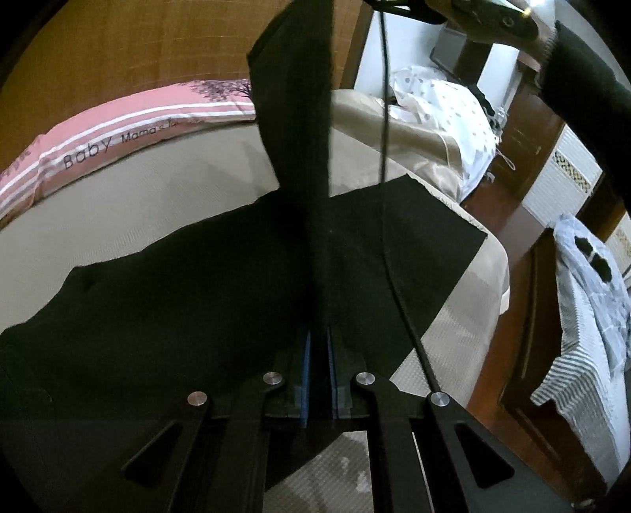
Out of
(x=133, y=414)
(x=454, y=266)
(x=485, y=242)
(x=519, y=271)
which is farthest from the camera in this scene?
(x=519, y=271)

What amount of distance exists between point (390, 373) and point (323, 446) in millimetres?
78

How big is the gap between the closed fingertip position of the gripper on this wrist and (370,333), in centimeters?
7.9

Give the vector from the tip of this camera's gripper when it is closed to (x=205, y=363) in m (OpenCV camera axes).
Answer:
(-0.076, 0.032, 0.015)

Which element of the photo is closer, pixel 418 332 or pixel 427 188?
pixel 418 332

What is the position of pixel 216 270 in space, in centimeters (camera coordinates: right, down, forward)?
(-8.2, 0.4, 19.0)

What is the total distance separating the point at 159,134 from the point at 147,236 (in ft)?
0.80

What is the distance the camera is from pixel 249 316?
0.565 feet

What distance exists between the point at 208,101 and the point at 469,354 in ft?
1.84

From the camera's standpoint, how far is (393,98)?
0.81 meters

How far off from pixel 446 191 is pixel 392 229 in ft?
1.47

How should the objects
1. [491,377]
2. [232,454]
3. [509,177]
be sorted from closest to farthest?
[232,454]
[491,377]
[509,177]

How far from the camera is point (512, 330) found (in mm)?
1075

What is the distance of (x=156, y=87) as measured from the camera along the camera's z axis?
0.35 metres

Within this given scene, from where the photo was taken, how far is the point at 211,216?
245 mm

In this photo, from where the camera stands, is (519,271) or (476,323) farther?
(519,271)

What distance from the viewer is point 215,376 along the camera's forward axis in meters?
0.14

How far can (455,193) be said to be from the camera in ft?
2.13

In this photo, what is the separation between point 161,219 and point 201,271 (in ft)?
0.34

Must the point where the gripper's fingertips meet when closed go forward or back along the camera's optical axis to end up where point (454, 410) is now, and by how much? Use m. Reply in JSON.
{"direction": "back", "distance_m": 0.074}

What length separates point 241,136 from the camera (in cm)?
40.0

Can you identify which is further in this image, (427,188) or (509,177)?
(509,177)

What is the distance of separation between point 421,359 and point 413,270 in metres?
0.11

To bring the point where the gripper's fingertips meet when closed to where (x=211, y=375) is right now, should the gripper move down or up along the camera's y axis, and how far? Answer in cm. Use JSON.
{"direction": "down", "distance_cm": 3.9}

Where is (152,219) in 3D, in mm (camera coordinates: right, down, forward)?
(-184, -52, 224)

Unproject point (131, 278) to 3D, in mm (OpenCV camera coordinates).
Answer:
(-156, 10, 162)

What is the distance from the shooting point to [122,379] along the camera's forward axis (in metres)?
0.12
